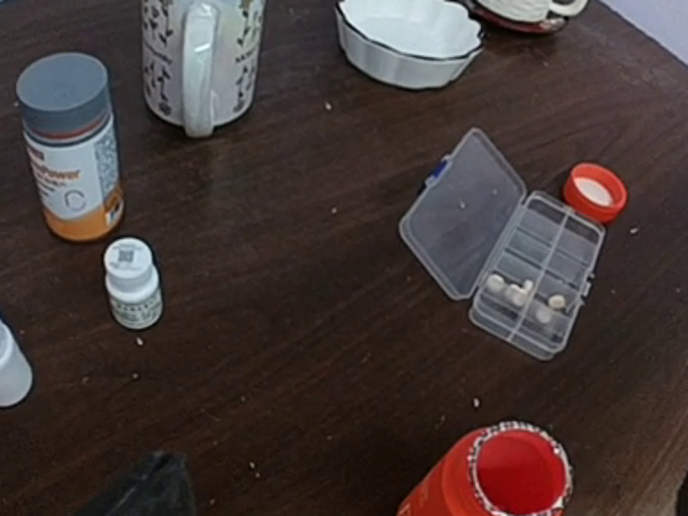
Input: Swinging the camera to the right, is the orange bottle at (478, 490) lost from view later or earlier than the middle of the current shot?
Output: later
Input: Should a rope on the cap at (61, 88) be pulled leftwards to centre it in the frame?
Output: no
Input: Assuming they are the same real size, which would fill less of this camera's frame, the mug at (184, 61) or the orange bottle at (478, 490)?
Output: the mug
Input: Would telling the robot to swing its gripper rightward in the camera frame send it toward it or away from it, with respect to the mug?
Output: away from it
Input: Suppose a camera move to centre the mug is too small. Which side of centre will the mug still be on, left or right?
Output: left
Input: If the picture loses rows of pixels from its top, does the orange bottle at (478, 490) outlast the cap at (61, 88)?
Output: yes
